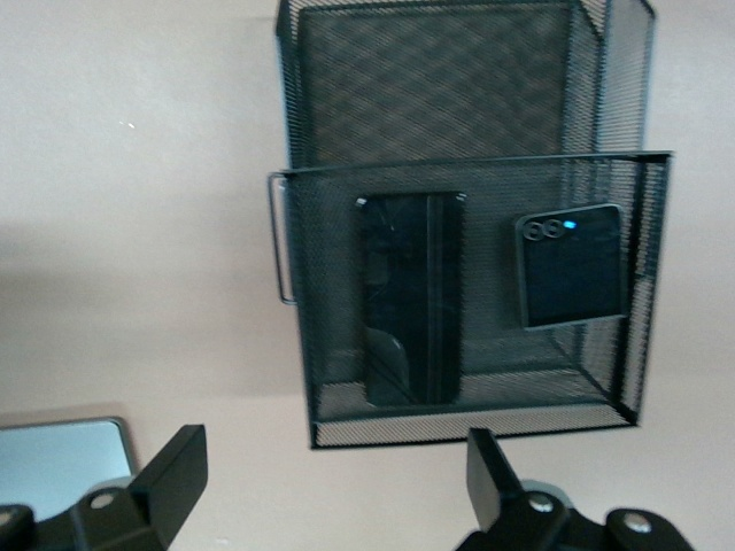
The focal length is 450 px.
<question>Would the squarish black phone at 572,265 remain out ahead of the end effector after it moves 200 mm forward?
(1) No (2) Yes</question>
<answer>(1) No</answer>
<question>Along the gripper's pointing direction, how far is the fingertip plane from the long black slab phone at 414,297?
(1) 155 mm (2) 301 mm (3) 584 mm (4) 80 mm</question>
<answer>(1) 155 mm</answer>
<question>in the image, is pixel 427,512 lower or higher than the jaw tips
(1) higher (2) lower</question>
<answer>(2) lower</answer>
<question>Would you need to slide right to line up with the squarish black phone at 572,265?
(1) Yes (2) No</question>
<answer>(1) Yes</answer>
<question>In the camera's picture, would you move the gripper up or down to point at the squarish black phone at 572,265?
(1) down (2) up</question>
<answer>(2) up</answer>
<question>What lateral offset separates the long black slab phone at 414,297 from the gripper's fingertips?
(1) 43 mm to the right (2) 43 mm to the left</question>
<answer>(1) 43 mm to the right</answer>
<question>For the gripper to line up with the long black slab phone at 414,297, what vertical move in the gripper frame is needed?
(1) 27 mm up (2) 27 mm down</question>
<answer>(1) 27 mm up</answer>
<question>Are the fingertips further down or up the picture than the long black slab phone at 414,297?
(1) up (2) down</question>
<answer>(2) down</answer>
